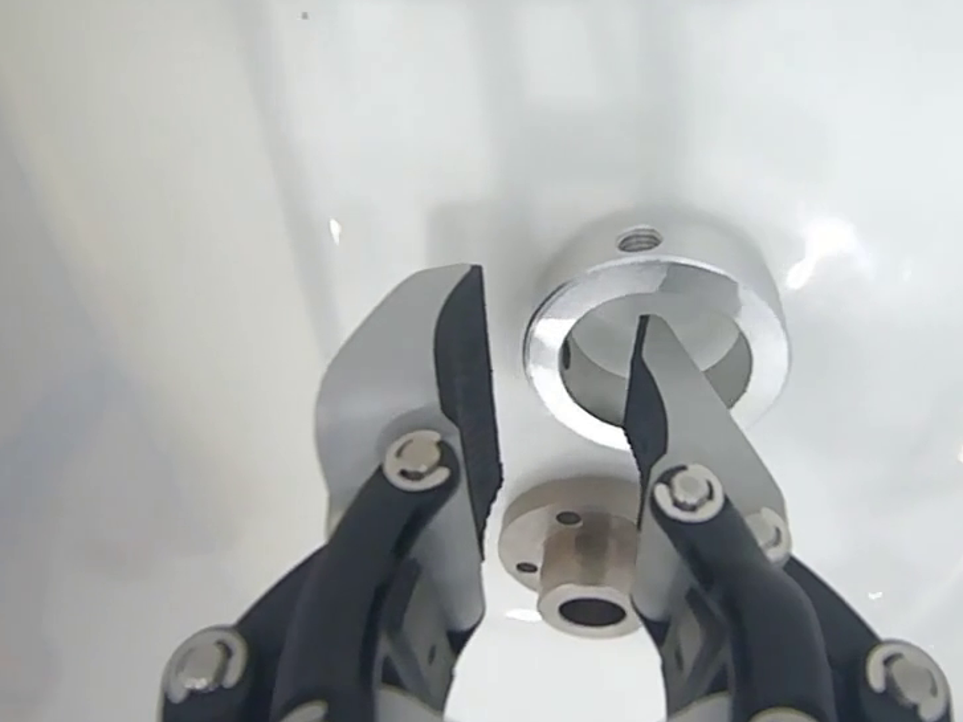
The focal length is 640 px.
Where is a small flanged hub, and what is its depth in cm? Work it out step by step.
Location: (572, 557)
Opposite edges: (567, 477), (568, 634)
Apparent size = √((568 - 567)² + (634 - 477)²) = 157 px
Real size ≈ 4.4 cm
Depth = focal length × real size / apparent size = 640 × 4.4 / 157 = 17.9 cm
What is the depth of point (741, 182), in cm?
11.3
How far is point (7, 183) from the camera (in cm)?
12.3
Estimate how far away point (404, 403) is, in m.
0.089
